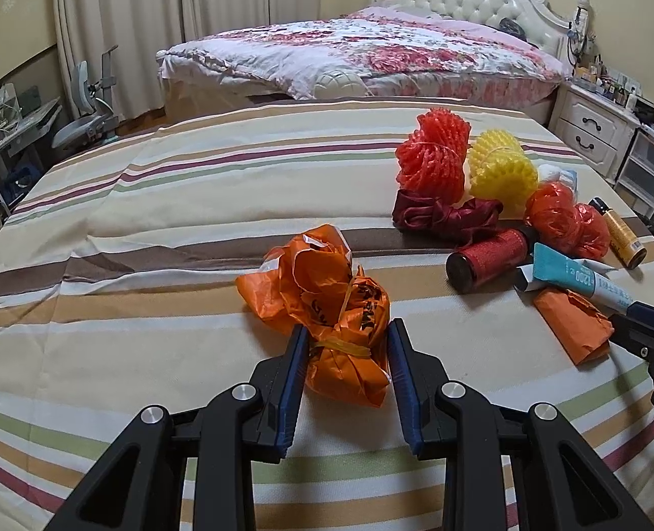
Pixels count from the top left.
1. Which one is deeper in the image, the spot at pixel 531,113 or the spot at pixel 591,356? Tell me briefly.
The spot at pixel 531,113 is further away.
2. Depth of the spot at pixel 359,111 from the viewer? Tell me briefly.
About 34.4 cm from the camera.
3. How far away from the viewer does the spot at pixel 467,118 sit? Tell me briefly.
Its depth is about 33.6 cm.
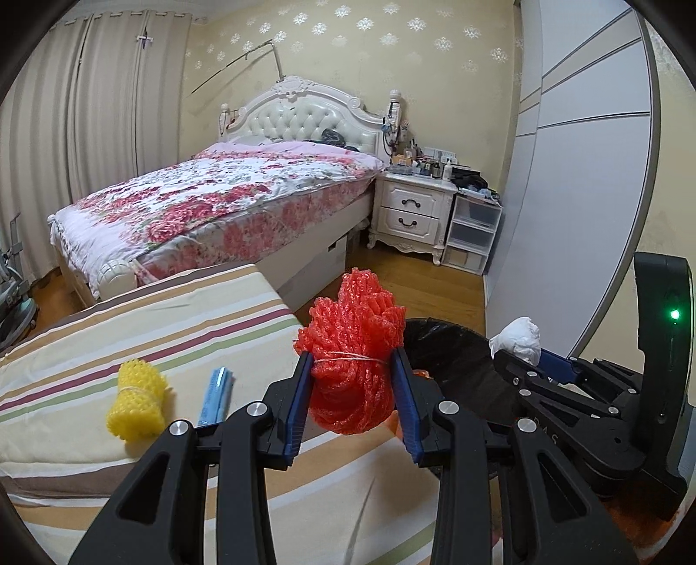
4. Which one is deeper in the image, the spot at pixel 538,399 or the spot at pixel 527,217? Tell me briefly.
The spot at pixel 527,217 is further away.
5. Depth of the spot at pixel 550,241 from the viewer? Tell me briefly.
About 65.9 cm from the camera.
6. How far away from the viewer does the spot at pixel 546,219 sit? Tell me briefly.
Its depth is about 71.6 cm.
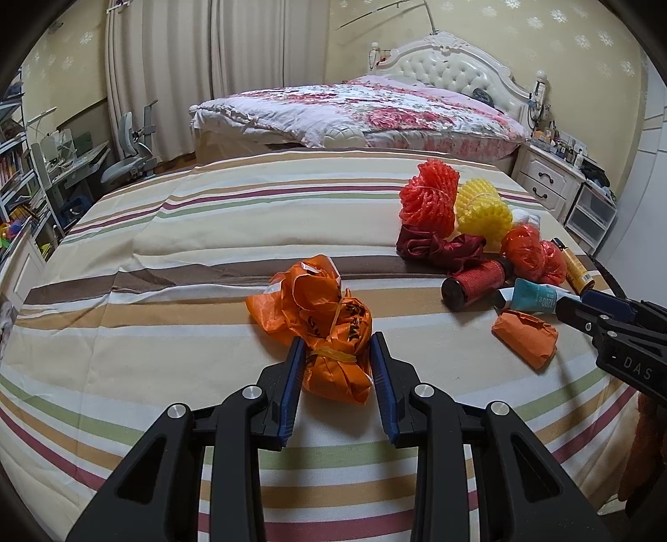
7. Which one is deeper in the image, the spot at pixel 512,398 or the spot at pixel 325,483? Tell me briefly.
The spot at pixel 512,398 is further away.
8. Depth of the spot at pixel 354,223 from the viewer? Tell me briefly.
About 23.0 cm from the camera.
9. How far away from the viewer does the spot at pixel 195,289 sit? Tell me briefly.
Its depth is about 17.0 cm.
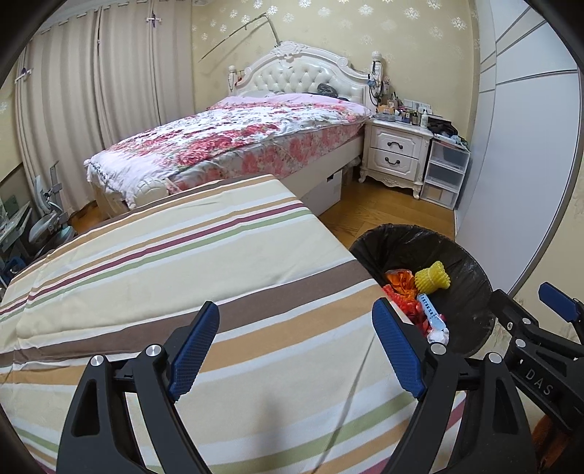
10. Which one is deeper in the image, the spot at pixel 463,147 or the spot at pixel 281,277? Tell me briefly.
The spot at pixel 463,147 is further away.
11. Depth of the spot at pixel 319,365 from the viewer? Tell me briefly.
About 15.0 cm from the camera.
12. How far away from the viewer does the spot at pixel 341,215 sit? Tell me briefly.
Its depth is about 144.7 cm.
